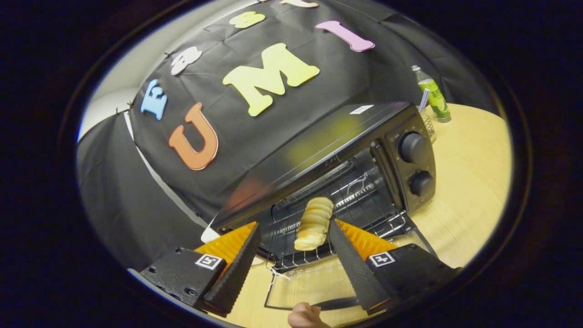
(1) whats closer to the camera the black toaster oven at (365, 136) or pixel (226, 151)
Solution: the black toaster oven at (365, 136)
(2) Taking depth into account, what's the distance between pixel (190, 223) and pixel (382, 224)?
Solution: 36 inches
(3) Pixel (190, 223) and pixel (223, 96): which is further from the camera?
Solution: pixel (190, 223)
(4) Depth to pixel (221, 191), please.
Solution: 26 inches
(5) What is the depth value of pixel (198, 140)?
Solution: 23 inches
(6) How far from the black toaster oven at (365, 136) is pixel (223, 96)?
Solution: 26 inches
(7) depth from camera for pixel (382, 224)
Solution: 7 inches
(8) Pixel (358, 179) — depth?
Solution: 13 inches
